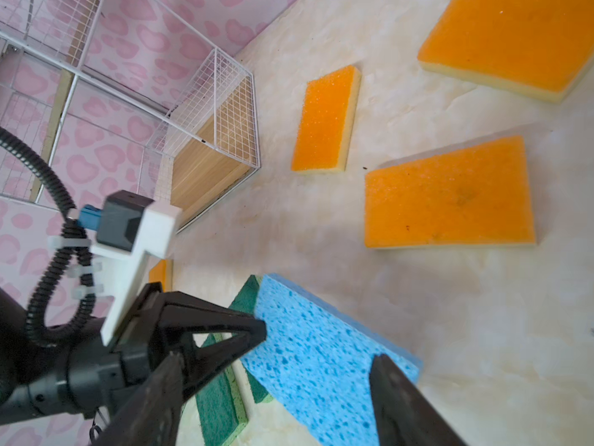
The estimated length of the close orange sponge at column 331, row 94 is 0.12 m.
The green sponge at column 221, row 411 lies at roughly 0.34 m from the camera.
